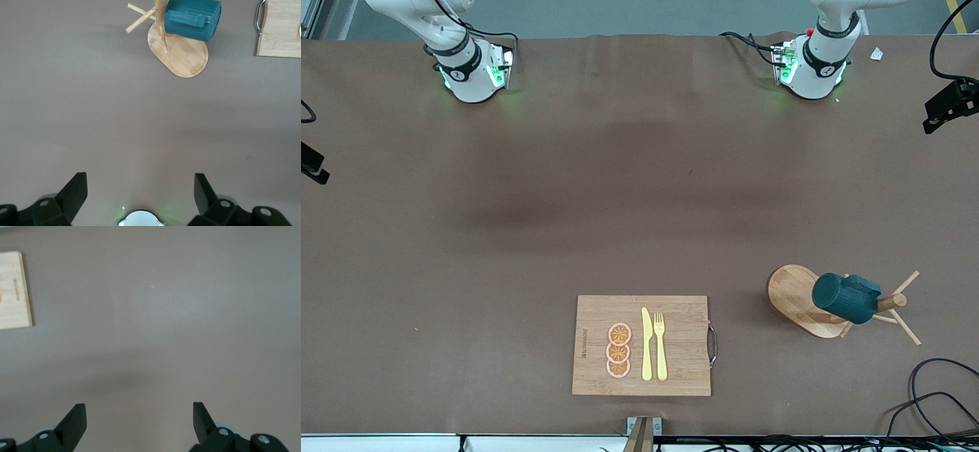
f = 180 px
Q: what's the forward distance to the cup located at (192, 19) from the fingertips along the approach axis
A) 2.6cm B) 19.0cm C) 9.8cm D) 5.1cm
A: B
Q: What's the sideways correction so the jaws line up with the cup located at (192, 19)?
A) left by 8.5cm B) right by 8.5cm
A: B
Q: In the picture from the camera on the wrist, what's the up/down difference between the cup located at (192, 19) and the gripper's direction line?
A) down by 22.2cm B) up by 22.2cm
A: B
